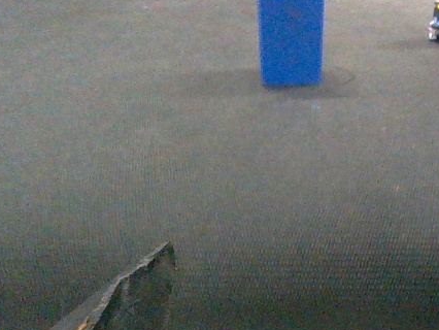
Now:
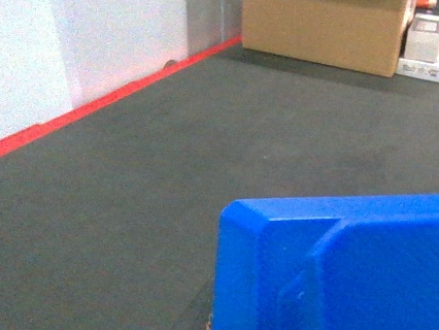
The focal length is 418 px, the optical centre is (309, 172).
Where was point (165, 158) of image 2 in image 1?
[7, 18]
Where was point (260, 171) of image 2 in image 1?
[143, 15]
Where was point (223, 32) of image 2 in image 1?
out of view
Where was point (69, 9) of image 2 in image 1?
out of view
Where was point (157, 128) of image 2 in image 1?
out of view
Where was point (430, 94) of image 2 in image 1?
out of view
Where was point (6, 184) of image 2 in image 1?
out of view
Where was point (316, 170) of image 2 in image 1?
[214, 10]
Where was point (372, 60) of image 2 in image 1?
out of view
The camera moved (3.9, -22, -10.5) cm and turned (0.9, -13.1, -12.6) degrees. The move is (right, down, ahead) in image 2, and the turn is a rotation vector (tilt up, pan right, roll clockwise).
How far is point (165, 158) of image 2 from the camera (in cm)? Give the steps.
Match in image 1: (7, 18)
Lens distortion: small
With the camera's turn undone = (7, 18) rotated by (-0.9, 13.1, 12.6) degrees = (168, -3)
Disparity in y = -3 - 158 = -161 px
Pixels from centre = -3 - 172 = -175 px
Depth = (focal length * move down - pixels from centre * move ahead) / disparity = (418 * (-22) - (-175) * (-10.5)) / (-161) = (-9196 - 1837.5) / (-161) = -11033.5 / (-161) = 68.5 cm
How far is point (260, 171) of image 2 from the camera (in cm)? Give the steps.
Match in image 1: (143, 15)
Lens distortion: small
With the camera's turn undone = (143, 15) rotated by (-0.9, 13.1, 12.6) degrees = (280, 10)
Disparity in y = 10 - 171 = -161 px
Pixels from centre = 10 - 172 = -162 px
Depth = (focal length * move down - pixels from centre * move ahead) / disparity = (418 * (-22) - (-162) * (-10.5)) / (-161) = (-9196 - 1701) / (-161) = -10897 / (-161) = 67.7 cm
